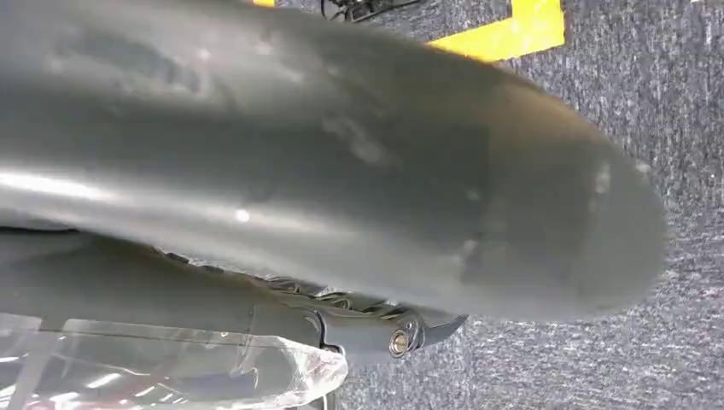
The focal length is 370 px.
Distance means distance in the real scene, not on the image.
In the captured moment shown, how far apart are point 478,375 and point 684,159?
1.513 ft

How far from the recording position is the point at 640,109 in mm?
508

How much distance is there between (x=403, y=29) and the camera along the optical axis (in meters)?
0.64

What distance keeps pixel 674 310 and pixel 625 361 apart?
0.10m

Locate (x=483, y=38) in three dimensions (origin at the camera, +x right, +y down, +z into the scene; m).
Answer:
(0.193, -0.268, 0.585)

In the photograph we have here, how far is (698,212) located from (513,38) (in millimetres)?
354

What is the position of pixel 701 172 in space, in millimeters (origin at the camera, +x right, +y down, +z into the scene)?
(451, -47, 487)

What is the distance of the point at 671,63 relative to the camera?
48.8 centimetres

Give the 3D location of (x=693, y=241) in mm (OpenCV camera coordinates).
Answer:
(452, 46, 500)

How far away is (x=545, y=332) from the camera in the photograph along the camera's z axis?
1.973 ft

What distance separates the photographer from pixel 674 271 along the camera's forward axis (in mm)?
514

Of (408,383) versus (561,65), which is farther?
(408,383)

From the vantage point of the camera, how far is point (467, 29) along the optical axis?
593mm

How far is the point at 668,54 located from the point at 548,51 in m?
0.15

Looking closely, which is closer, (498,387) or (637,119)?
(637,119)

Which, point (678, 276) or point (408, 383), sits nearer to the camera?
point (678, 276)

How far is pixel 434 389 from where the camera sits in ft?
2.30

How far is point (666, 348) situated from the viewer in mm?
529

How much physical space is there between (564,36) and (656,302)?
16.11 inches

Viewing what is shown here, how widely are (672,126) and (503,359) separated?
435 mm

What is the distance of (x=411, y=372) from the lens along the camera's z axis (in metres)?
0.72
